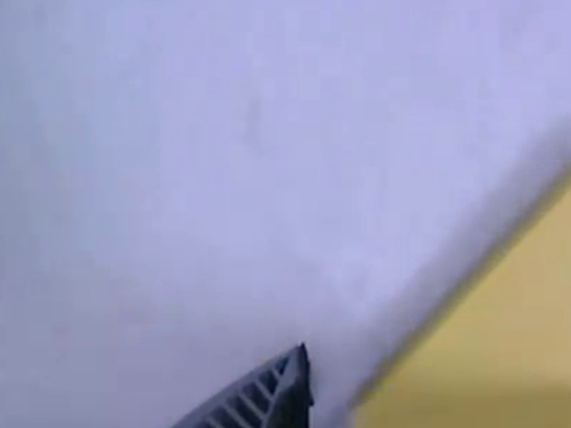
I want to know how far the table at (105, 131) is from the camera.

0.124m

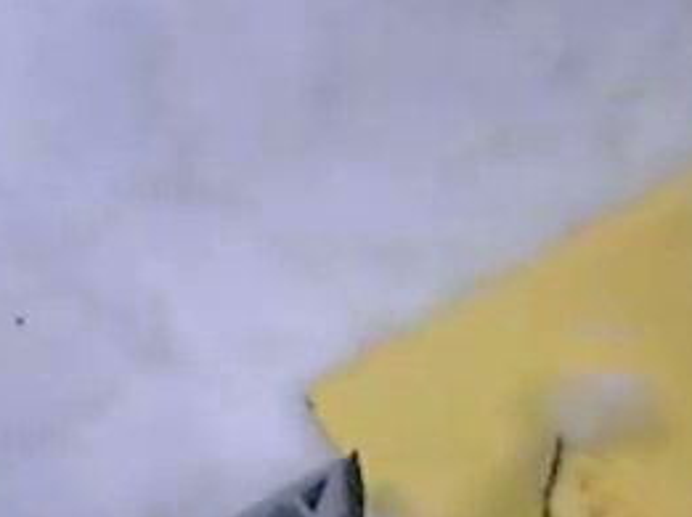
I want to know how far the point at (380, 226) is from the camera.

0.127m

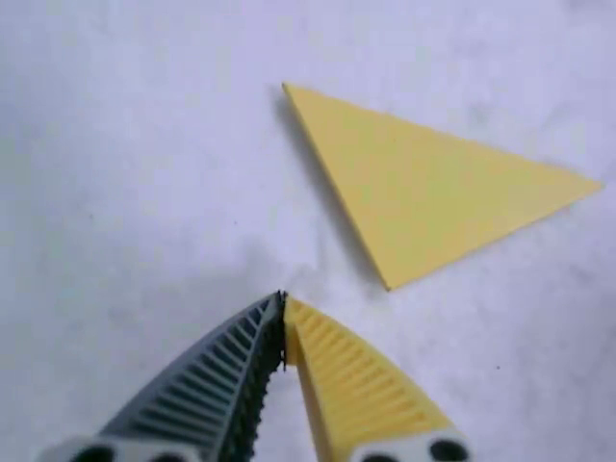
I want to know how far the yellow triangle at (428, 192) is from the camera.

0.128m

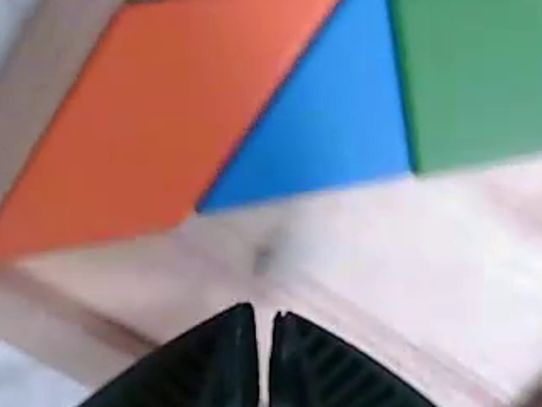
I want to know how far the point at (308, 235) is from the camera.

0.132m

